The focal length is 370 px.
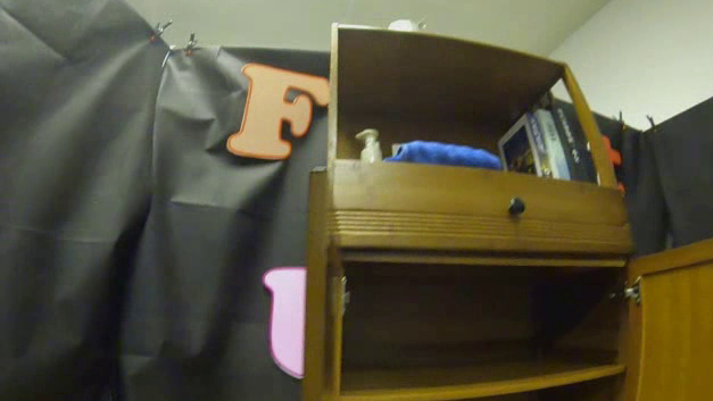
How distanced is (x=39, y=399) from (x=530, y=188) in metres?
0.863

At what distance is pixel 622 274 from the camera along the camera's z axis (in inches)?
20.97

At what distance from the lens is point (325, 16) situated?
1.904 m

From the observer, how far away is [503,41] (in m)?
2.075

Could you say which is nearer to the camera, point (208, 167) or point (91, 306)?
point (91, 306)

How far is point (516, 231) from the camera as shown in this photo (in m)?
0.510

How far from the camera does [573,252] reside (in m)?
0.511

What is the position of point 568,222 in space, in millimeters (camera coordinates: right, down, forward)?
(349, 24, 529)

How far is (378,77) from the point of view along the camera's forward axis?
85.3 centimetres

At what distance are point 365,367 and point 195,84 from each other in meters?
0.937

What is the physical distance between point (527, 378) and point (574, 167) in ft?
1.647

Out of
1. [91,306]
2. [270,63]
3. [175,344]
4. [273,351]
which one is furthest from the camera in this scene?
[270,63]

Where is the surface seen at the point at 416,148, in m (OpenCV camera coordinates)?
(0.097, -0.097, 0.577)

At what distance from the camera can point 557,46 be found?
201.0 centimetres

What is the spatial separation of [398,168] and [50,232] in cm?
55.1

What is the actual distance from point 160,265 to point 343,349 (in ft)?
1.494

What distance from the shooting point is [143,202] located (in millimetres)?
648

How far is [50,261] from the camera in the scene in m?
0.404

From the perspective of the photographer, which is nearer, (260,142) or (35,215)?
(35,215)

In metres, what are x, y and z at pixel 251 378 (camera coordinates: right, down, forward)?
(-0.226, 0.435, 0.675)

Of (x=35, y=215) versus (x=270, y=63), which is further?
(x=270, y=63)

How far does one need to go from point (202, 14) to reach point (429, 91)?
1.628 metres

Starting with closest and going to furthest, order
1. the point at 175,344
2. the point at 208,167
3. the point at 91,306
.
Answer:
the point at 91,306
the point at 175,344
the point at 208,167
